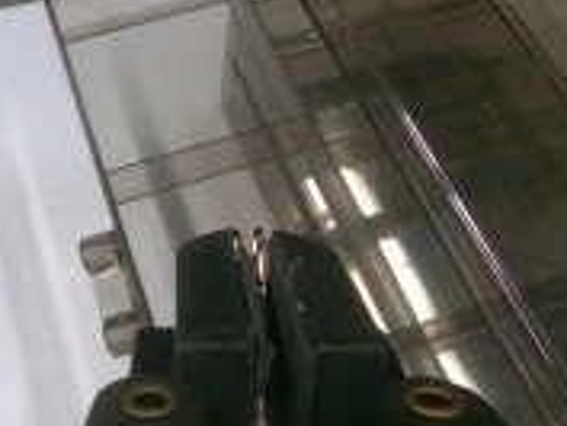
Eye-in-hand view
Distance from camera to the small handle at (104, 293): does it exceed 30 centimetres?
nope
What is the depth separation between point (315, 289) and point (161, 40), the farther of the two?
Around 25.9 centimetres, I think.
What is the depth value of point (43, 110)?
It's roughly 31.2 centimetres from the lens.
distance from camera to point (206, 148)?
Roughly 20.7 centimetres.
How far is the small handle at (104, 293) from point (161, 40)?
Somewhere around 19.5 centimetres.
